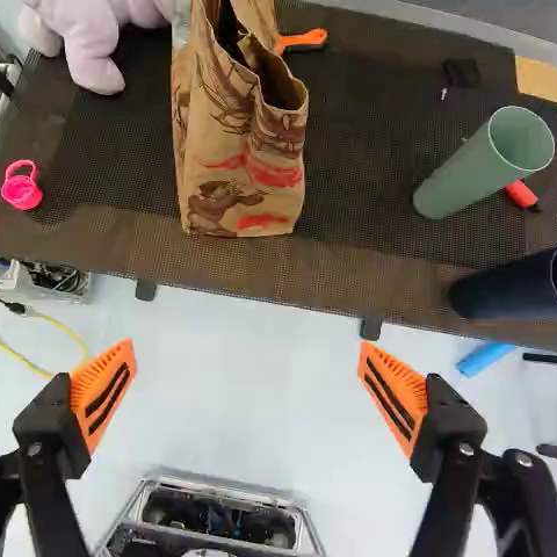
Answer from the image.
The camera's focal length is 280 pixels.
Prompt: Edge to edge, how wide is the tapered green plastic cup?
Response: roughly 8.2 cm

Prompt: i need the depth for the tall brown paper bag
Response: roughly 27.0 cm

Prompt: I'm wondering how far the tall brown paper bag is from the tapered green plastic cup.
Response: roughly 32.1 cm

